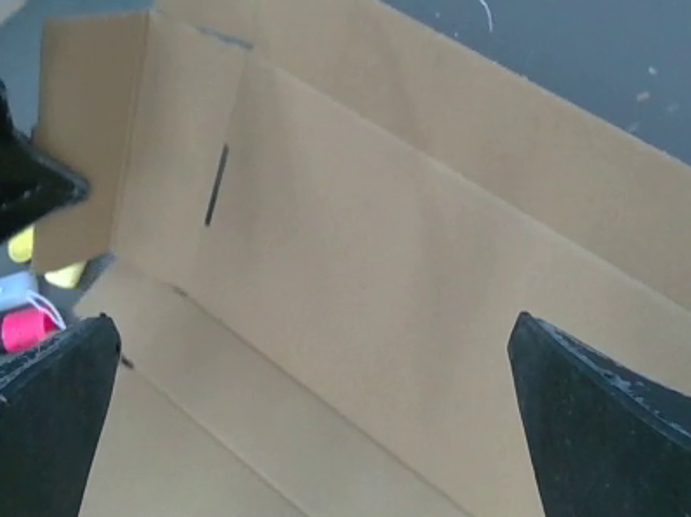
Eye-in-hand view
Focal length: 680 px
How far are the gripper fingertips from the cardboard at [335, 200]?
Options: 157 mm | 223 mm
223 mm
